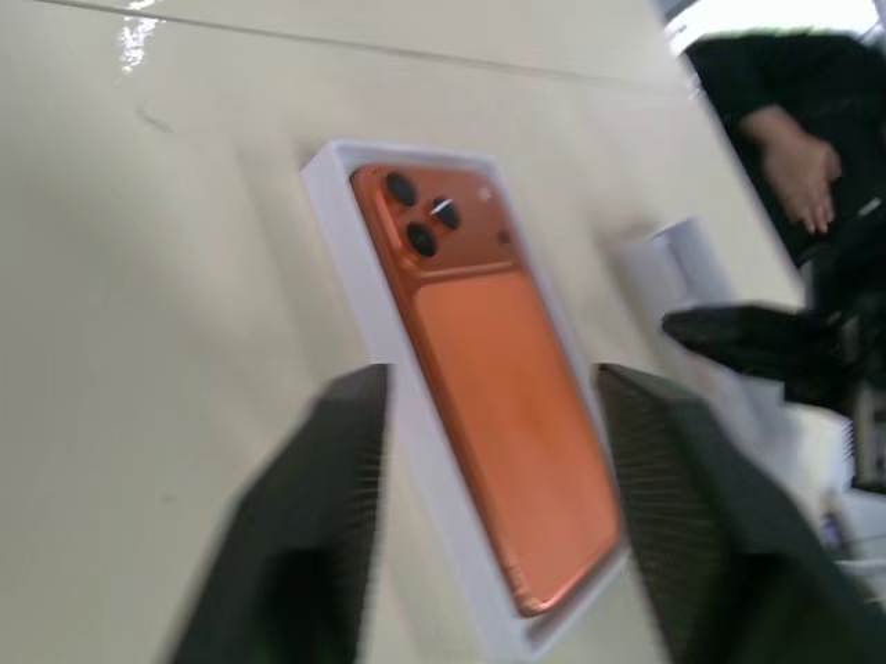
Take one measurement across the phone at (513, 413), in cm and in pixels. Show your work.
Actual span ~ 15.8 cm
Edges: (416, 168), (579, 580)
Apparent span = sqrt((579 - 416)**2 + (580 - 168)**2) = 443 px
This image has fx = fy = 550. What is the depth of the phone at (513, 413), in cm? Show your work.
Distance from the camera = focal length * actual span / apparent span = 550 * 15.8 / 443 = 19.6 cm
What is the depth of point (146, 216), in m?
0.152
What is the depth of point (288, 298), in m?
0.175
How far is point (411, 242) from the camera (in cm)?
18.8
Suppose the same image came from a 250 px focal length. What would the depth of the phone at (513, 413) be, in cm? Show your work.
Distance from the camera = focal length * actual span / apparent span = 250 * 15.8 / 443 = 8.9 cm
